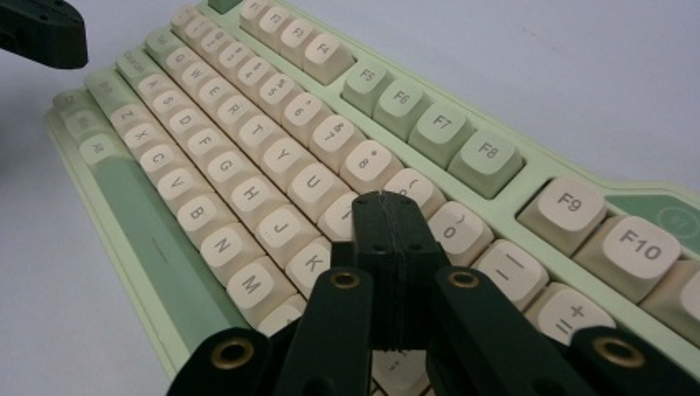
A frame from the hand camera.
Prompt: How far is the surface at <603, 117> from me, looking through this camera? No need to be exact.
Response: Roughly 159 millimetres.

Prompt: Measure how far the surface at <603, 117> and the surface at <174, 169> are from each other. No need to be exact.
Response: Roughly 187 millimetres.

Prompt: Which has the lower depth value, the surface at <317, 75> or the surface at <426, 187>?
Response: The surface at <426, 187>.

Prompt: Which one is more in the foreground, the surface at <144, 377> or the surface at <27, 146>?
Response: The surface at <144, 377>.

